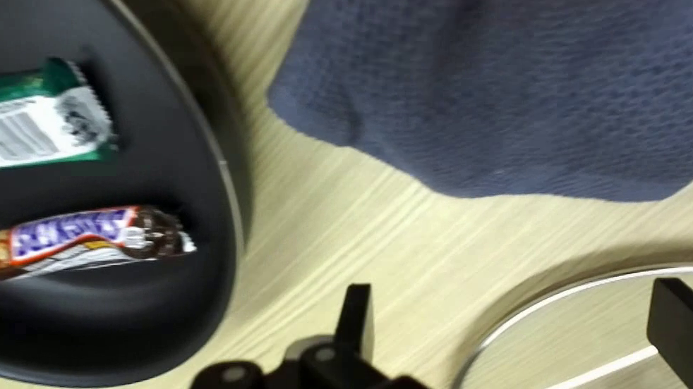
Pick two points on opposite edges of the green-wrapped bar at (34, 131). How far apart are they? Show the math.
Physical size ≈ 4.6 cm
Edges: (29, 72), (38, 164)
Size in pixels = √((38 − 29)² + (164 − 72)²) = 92 px
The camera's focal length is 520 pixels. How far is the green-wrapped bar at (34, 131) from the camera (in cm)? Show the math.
Distance = focal length × physical size ÷ size in pixels = 520 × 4.6 ÷ 92 = 26.0 cm
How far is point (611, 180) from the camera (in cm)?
24.5
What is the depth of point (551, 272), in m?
0.305
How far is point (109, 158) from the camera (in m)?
0.282
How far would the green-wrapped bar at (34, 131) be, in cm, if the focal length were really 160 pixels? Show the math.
Distance = focal length × physical size ÷ size in pixels = 160 × 4.6 ÷ 92 = 8.0 cm
